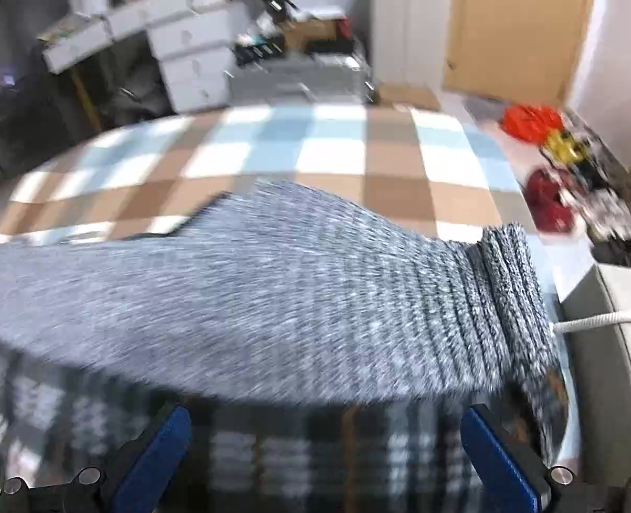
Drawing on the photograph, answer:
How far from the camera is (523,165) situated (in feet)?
3.475

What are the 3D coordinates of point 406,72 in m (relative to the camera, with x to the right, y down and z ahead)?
(0.350, -0.758, 1.121)

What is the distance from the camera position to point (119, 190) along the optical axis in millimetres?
342

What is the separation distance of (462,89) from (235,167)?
5.797 ft

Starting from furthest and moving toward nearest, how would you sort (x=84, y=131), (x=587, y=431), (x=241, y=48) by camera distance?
(x=84, y=131) → (x=241, y=48) → (x=587, y=431)

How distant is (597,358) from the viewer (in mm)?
143

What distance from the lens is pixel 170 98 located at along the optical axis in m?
1.256

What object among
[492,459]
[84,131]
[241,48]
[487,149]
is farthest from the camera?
[84,131]

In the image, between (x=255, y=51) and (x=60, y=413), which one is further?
(x=255, y=51)

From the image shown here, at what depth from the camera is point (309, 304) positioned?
0.170 metres

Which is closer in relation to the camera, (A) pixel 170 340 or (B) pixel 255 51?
(A) pixel 170 340

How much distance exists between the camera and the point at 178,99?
1.264 metres

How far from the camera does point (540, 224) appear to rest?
0.859 m

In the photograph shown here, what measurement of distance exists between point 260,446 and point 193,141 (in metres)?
0.384

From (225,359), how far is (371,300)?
0.083 m

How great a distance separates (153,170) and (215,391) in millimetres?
320

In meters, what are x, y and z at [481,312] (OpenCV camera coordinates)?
(0.090, 0.028, 0.157)

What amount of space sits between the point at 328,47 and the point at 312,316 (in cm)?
109.0

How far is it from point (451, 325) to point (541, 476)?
10.8 cm

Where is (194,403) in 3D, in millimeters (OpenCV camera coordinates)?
(-61, 71, 141)

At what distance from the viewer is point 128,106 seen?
1312 millimetres

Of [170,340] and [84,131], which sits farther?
[84,131]

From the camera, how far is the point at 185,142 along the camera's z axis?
395mm
